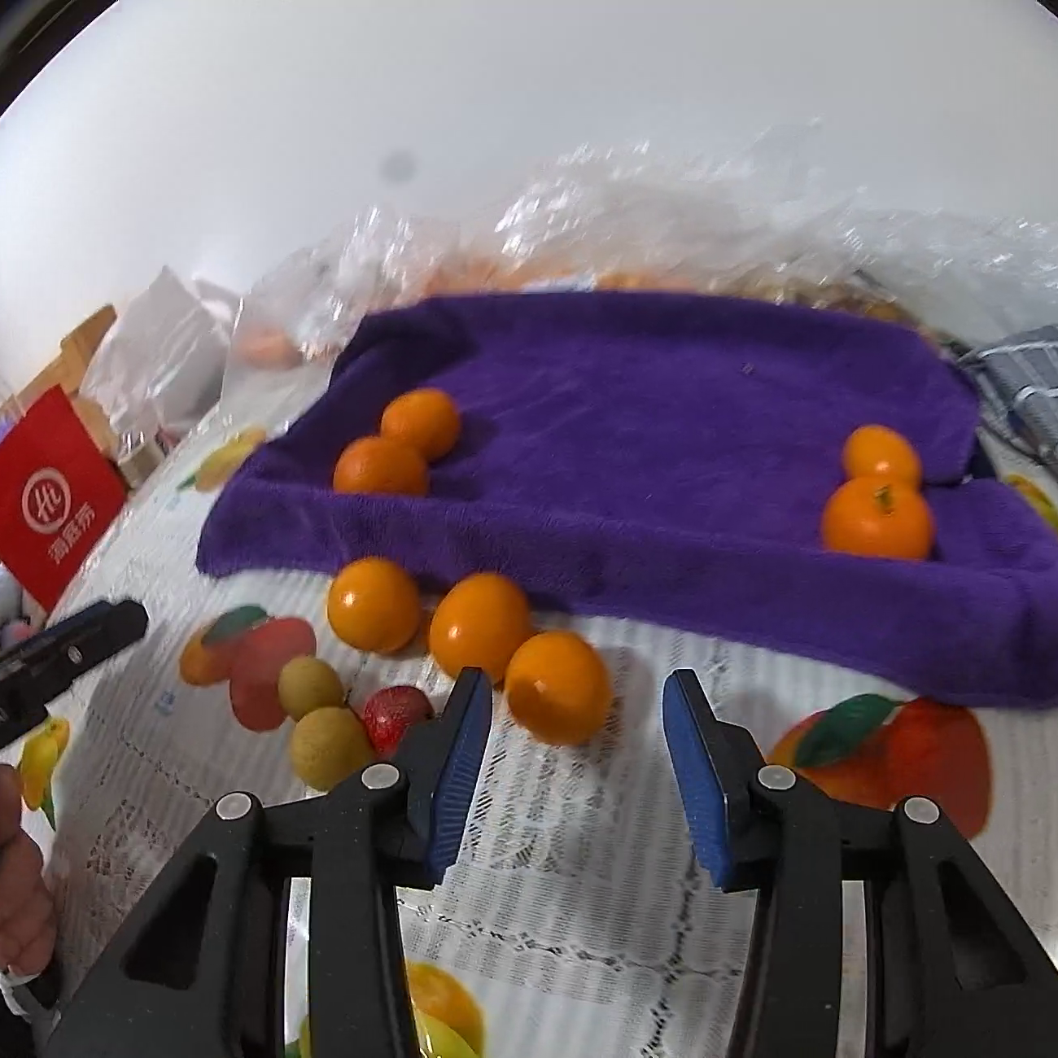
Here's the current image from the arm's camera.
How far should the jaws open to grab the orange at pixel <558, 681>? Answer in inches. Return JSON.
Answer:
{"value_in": 1.2}
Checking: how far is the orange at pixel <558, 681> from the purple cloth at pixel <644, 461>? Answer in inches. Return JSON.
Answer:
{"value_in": 4.8}
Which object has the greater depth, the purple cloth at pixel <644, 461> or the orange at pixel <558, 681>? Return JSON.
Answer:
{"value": "purple cloth"}
